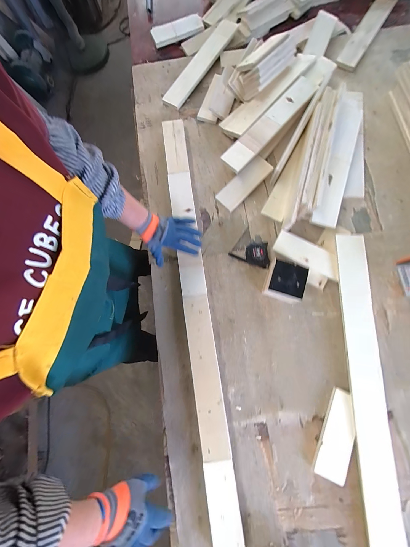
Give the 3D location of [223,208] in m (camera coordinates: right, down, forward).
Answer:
(0.059, -0.207, 0.650)

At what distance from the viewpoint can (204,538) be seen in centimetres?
48.0

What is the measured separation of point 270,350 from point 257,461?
0.885 feet

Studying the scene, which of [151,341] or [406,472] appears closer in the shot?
[406,472]

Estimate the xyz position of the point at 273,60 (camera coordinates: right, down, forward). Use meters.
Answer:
(0.201, -0.627, 0.600)

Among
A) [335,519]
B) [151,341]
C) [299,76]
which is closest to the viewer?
[335,519]

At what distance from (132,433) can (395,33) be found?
1948 millimetres

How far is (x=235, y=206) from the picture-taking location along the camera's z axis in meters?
0.645

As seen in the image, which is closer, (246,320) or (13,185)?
(13,185)

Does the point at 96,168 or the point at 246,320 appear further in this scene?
the point at 246,320

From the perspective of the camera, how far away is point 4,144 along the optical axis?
17.4 cm

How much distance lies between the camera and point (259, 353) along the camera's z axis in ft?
1.842

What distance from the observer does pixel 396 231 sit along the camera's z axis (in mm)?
598

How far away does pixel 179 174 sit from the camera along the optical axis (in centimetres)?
66.8

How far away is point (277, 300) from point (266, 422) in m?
0.316

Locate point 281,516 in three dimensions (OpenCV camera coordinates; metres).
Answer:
(0.183, 0.584, 0.489)

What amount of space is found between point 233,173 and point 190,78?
40.5cm

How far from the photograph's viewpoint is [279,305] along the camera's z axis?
0.580m

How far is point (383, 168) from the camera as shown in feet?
2.065

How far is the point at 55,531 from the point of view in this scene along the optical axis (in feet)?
0.882

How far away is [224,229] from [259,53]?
1.673 feet

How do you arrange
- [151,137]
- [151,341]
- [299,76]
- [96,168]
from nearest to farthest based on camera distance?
1. [96,168]
2. [299,76]
3. [151,137]
4. [151,341]

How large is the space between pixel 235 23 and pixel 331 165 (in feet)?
2.334
